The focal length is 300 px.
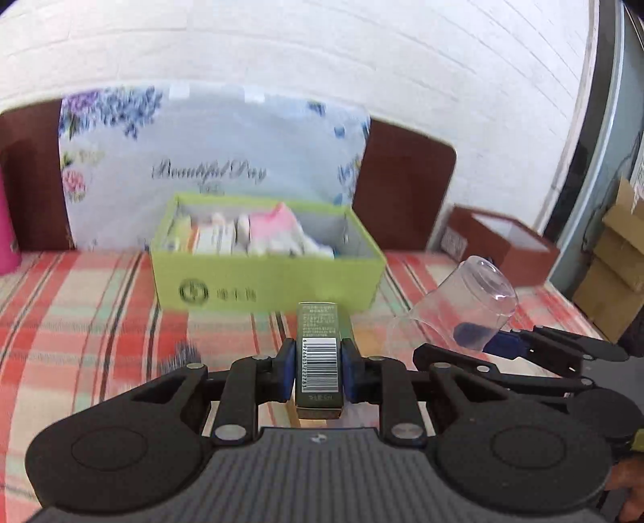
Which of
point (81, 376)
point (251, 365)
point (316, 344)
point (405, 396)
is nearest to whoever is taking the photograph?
point (405, 396)

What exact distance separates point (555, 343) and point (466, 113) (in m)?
0.52

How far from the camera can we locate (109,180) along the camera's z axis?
34.7 centimetres

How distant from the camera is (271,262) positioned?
0.32 meters

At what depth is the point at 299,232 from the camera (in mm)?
399

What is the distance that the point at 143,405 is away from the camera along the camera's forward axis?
2.42 inches

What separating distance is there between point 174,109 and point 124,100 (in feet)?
0.26

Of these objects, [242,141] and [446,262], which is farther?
[446,262]

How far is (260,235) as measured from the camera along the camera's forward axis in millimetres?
421

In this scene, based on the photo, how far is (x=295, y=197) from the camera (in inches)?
18.44

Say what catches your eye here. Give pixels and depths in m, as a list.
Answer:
- green box [266,278]: 0.335 m
- worktop [81,306]: 0.293 m

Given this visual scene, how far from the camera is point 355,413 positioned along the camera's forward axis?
0.903ft

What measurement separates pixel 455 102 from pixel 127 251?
2.127ft

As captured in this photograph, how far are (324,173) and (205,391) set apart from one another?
0.42 m

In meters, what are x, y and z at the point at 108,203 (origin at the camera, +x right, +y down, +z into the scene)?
(-0.318, -0.104, 0.366)

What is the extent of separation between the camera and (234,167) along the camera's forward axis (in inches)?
16.06

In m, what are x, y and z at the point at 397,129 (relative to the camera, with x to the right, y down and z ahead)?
(0.136, -0.241, 0.452)

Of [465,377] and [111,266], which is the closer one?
[465,377]
